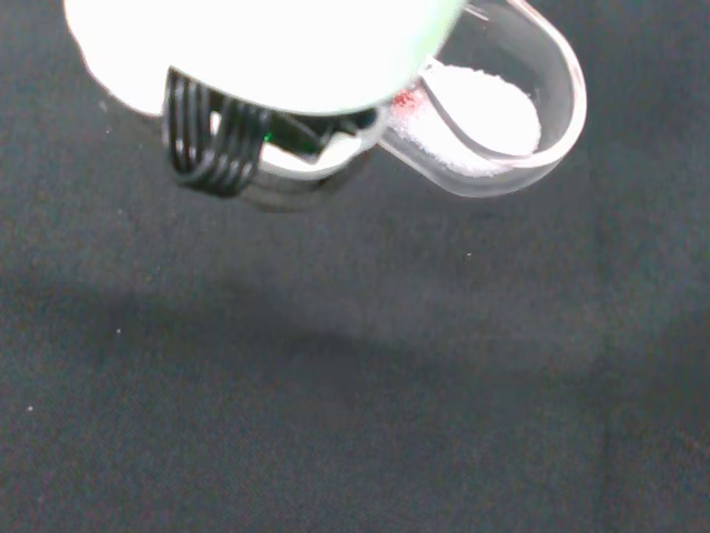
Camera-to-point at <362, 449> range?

6.1in

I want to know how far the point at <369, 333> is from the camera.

6.7in

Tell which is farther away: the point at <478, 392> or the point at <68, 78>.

The point at <68, 78>

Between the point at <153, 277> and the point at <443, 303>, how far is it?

3.0in

